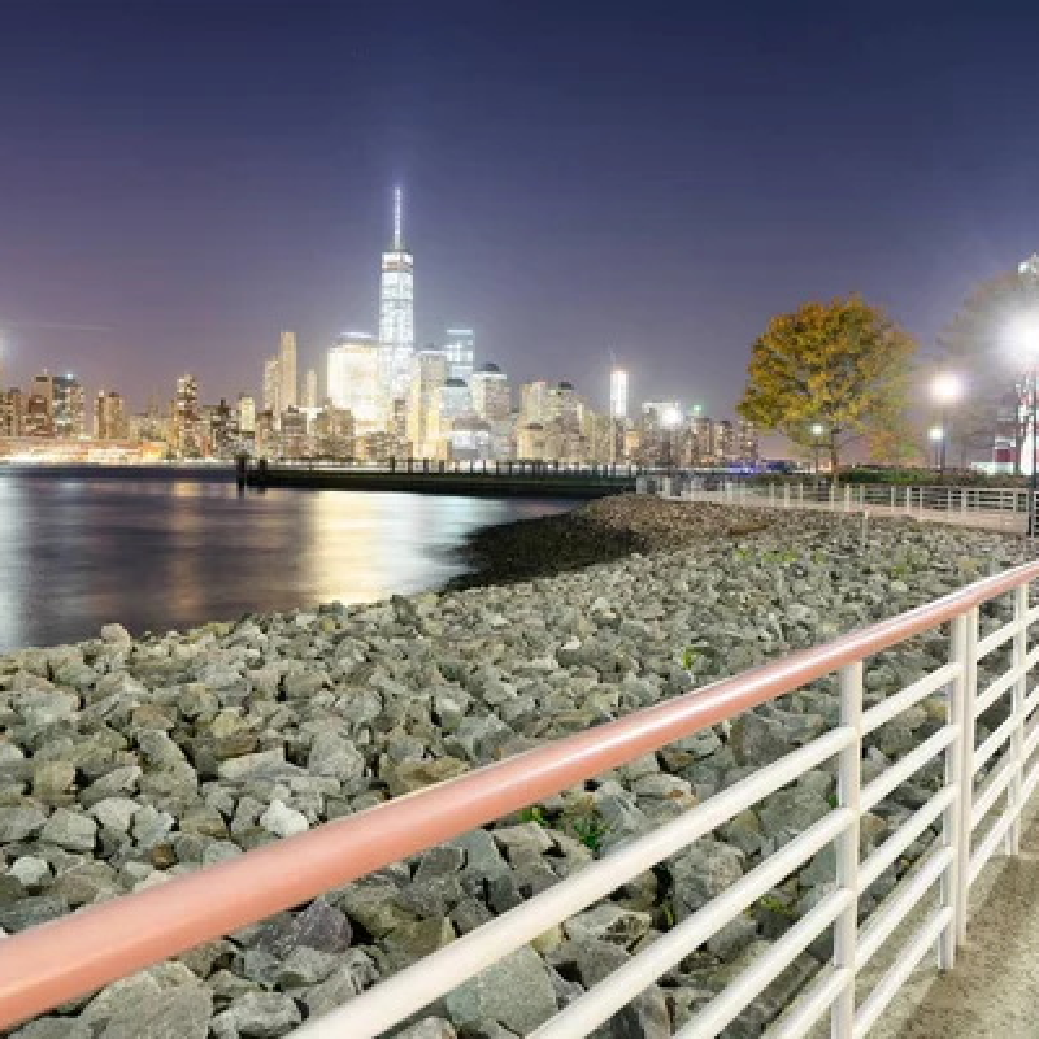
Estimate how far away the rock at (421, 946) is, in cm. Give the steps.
Edges: (383, 957), (452, 922)
Real span ≈ 31.8 cm
Span in the image = √((452 − 383)² + (957 − 922)²) = 77 px
Focal length ≈ 1150 px
Depth = focal length × real span ÷ span in the image = 1150 × 31.8 ÷ 77 = 474.9 cm
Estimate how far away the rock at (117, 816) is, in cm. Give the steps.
Edges: (88, 809), (140, 809)
Real span ≈ 28.7 cm
Span in the image = 140 − 88 = 52 px
Depth = focal length × real span ÷ span in the image = 1150 × 28.7 ÷ 52 = 634.7 cm
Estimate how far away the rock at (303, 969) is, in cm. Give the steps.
Edges: (277, 967), (338, 967)
Real span ≈ 24.2 cm
Span in the image = 338 − 277 = 61 px
Depth = focal length × real span ÷ span in the image = 1150 × 24.2 ÷ 61 = 456.2 cm
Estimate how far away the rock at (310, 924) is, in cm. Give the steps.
Edges: (261, 935), (353, 930)
Real span ≈ 39.1 cm
Span in the image = √((353 − 261)² + (935 − 930)²) = 92 px
Depth = focal length × real span ÷ span in the image = 1150 × 39.1 ÷ 92 = 488.8 cm
